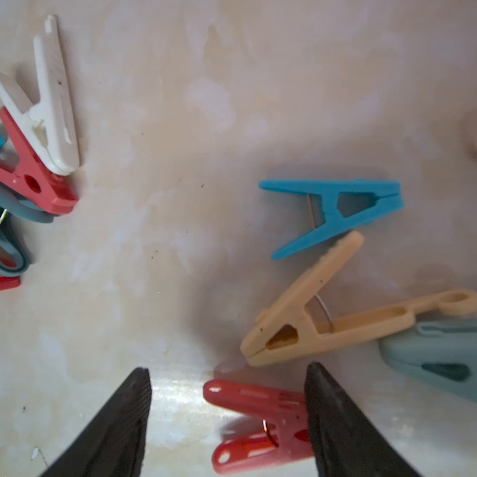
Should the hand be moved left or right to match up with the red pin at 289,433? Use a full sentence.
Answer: The side of the gripper that the red pin at 289,433 is on is the right.
